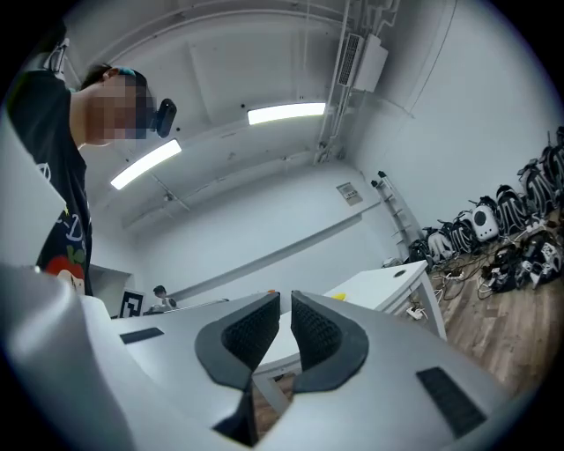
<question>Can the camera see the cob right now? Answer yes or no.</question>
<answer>No</answer>
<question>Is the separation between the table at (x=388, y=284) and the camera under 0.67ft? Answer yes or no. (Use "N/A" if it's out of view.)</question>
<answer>No</answer>
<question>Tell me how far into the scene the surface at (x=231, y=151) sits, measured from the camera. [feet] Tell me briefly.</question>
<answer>Somewhere near 7.3ft.</answer>
